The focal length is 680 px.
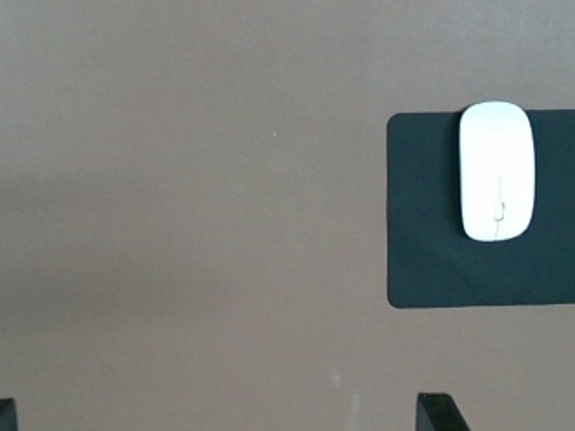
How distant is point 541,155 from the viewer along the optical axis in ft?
1.816

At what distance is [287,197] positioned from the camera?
0.550 m

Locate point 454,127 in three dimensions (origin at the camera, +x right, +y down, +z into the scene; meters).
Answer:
(0.134, -0.071, 0.545)

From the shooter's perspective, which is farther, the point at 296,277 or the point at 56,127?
the point at 296,277

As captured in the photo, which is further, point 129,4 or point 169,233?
point 169,233

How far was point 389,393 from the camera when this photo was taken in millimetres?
590

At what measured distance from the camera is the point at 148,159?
1.767 feet

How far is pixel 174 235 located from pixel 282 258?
0.296 feet

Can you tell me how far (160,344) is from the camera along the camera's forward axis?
1.876 feet

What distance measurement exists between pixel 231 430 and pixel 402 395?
0.148 metres

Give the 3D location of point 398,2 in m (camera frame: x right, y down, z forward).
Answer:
(0.088, -0.168, 0.522)

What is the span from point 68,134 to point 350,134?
22.6 cm

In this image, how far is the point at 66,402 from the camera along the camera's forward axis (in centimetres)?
57.9

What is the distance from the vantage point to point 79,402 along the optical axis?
0.579 metres

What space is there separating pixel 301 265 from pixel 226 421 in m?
0.150

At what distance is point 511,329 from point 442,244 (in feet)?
0.315

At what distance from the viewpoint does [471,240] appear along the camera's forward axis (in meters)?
0.566

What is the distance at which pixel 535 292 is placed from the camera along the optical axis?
1.894ft

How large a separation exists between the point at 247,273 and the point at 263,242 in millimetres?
29

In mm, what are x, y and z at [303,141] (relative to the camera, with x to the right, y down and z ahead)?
(12, -60, 542)

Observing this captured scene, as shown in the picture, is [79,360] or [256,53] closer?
[256,53]
